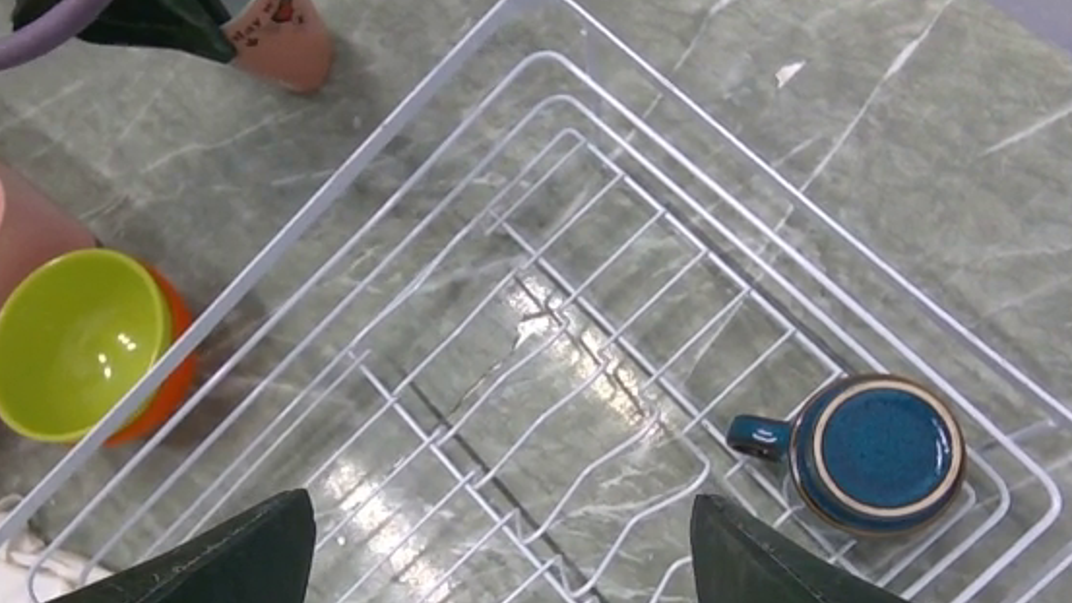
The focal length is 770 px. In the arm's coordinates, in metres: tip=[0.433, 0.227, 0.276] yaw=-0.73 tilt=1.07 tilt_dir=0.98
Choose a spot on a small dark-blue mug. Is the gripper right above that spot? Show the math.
Small dark-blue mug: at (879, 452)
Where the gripper would land: (639, 537)
Error right in the image ~ 0.099 m
Error up in the image ~ 0.028 m
Image right, in the arm's axes = (cos(yaw), sin(yaw)) = (cos(-0.73), sin(-0.73)) = (0.745, -0.667)
Image up, in the arm's axes = (-sin(yaw), cos(yaw)) = (0.667, 0.745)
Move = error right * image right + error up * image up = 0.099 * (0.745, -0.667) + 0.028 * (0.667, 0.745) = (0.092, -0.045) m
Goal = tip + move = (0.433, 0.227) + (0.092, -0.045) = (0.525, 0.182) m
Distance to move = sqrt(0.092**2 + (-0.045)**2) = 0.102 m
Lined up (within 0.02 m)? 0.102 >= 0.02, so no
